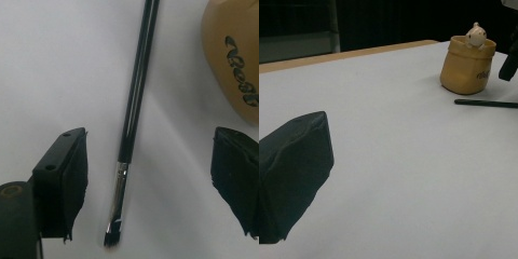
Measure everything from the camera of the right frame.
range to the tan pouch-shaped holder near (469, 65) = 13.4 inches
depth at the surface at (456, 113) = 12.4 inches
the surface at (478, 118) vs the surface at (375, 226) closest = The surface at (375, 226)
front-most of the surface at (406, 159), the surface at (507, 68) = The surface at (406, 159)
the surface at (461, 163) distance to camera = 9.0 inches
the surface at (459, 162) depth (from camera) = 9.1 inches
